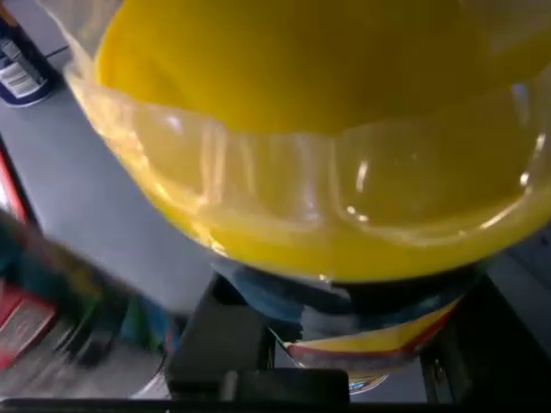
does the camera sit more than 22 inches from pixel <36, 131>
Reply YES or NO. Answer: NO
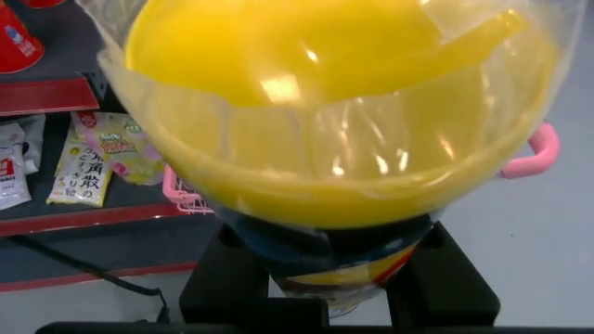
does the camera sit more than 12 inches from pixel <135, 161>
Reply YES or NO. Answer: YES
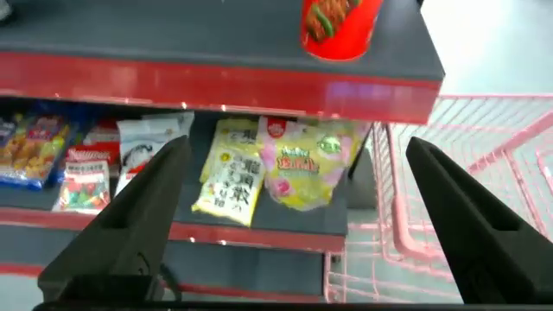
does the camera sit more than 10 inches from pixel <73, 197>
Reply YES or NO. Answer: YES
